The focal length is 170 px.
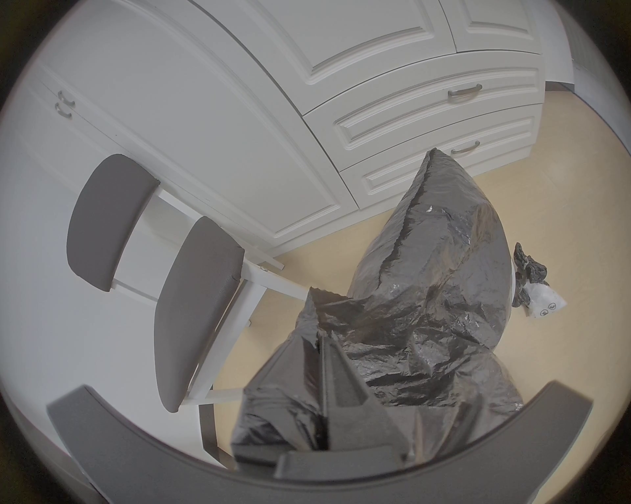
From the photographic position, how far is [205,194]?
0.459 metres

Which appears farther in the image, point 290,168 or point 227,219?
point 227,219

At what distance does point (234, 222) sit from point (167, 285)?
1.032 feet

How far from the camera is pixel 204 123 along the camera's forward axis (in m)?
0.285

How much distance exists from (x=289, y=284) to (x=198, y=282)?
0.565 ft

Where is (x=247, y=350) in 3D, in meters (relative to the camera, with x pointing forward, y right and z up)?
(0.704, -0.319, -0.464)

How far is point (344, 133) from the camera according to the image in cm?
35.2

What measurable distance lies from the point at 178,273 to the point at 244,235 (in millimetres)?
334

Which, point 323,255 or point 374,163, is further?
point 323,255

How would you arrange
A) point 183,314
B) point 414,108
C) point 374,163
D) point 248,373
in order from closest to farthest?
point 183,314
point 414,108
point 374,163
point 248,373

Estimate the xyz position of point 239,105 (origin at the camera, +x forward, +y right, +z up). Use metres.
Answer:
(0.271, -0.159, 0.311)

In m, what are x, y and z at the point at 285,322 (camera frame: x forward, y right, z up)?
(0.662, -0.122, -0.288)

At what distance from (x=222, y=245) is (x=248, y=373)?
0.692 meters

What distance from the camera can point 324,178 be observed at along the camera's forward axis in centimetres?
46.6

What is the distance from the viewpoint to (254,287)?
275 mm

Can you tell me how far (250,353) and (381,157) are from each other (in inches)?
36.06

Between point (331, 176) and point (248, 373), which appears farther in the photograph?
point (248, 373)

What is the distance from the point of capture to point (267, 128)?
0.327m

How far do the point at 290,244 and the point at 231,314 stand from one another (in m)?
0.522

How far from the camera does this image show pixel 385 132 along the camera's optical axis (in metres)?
0.350

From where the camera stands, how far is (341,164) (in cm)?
42.9

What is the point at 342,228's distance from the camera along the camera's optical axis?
692mm

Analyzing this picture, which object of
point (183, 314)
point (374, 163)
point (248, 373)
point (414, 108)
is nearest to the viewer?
point (183, 314)
